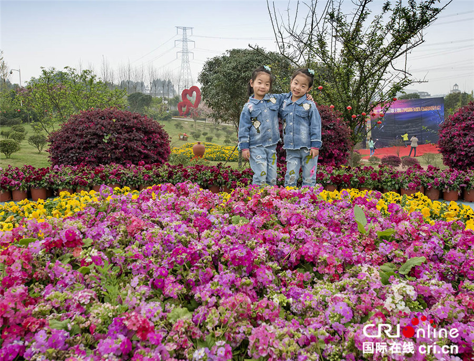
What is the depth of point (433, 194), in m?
5.23
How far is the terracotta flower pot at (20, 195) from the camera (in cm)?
522.3
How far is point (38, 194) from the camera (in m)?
5.23
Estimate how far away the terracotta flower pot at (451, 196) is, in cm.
516.0
